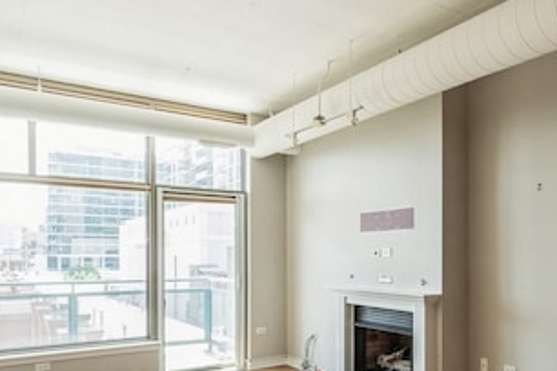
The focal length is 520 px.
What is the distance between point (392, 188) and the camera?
16.6 ft

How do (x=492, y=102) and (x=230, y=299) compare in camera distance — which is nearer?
(x=492, y=102)

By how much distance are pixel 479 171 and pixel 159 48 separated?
295 centimetres

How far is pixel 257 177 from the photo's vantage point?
6857 millimetres

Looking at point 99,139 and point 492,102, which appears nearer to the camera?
point 492,102

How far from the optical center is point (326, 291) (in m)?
5.96

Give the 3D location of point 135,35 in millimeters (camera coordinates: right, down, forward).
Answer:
(-1074, -1159, 4589)

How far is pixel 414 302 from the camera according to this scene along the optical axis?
173 inches

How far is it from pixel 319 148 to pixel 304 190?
595 millimetres

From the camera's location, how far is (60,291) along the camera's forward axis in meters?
5.93

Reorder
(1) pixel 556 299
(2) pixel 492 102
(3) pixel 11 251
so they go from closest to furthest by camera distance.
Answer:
(1) pixel 556 299, (2) pixel 492 102, (3) pixel 11 251

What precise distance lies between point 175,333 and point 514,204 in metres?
4.25

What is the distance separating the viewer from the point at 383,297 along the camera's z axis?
4800 millimetres

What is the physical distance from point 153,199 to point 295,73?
7.55 ft

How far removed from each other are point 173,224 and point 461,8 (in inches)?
162

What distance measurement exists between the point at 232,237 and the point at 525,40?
4.59 meters

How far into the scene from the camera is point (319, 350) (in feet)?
19.6

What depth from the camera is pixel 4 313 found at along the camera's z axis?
5.70 m

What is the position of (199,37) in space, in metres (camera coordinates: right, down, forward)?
(-0.58, -1.17, 4.55)

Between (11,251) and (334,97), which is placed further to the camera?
(11,251)

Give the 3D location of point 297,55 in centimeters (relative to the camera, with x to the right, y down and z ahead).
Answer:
(21, -113, 482)

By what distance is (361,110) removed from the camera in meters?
4.49

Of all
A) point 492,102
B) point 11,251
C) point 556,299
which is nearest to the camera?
point 556,299
